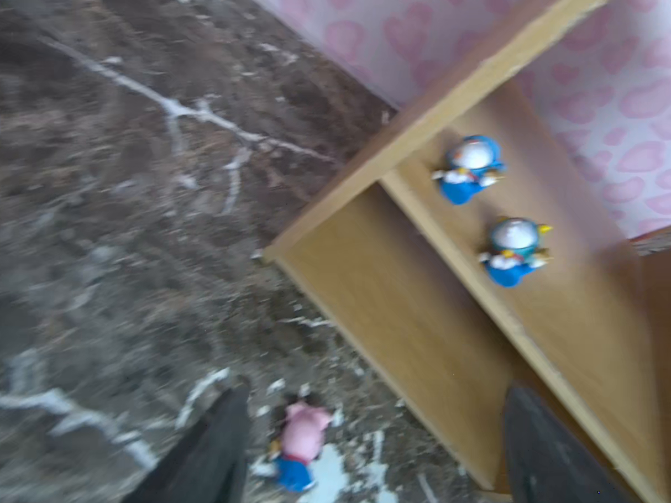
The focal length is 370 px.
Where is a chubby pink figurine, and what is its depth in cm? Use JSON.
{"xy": [307, 424], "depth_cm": 27.6}
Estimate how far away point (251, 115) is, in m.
0.385
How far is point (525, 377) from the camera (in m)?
0.439
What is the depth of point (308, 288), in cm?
32.7
